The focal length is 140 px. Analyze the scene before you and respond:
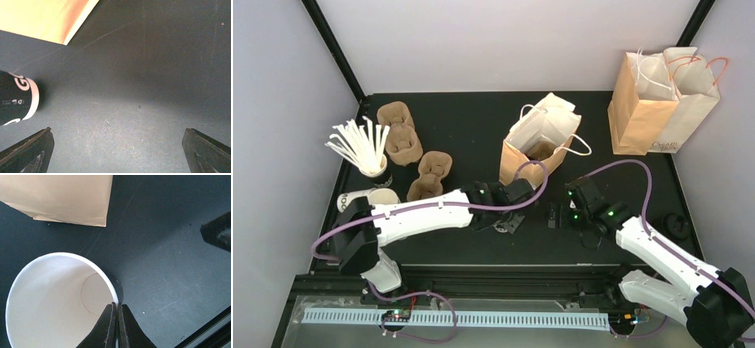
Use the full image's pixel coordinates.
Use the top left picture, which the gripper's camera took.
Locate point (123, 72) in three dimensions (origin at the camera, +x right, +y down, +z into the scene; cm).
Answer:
(1.1, -1.8, 17.2)

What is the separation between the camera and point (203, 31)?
5.61 inches

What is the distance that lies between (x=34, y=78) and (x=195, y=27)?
22.7cm

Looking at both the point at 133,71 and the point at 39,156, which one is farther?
the point at 133,71

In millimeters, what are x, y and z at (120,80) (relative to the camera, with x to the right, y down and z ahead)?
(8, -8, 173)

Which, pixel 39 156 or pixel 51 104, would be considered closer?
pixel 39 156

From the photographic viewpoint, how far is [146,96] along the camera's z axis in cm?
16.3

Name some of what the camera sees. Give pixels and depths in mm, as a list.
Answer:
- black table (144,72): 163 mm

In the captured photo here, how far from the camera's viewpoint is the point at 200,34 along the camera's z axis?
143 millimetres

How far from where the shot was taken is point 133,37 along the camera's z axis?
0.167 meters

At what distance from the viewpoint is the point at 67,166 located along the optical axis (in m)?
0.204

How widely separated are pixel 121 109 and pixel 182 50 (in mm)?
95

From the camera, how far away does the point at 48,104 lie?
8.33 inches

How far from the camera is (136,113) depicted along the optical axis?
168 mm

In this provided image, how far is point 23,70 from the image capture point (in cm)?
22.7

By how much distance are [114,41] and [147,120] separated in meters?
0.104

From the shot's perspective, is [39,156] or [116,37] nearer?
[39,156]

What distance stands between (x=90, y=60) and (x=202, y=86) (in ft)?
0.438
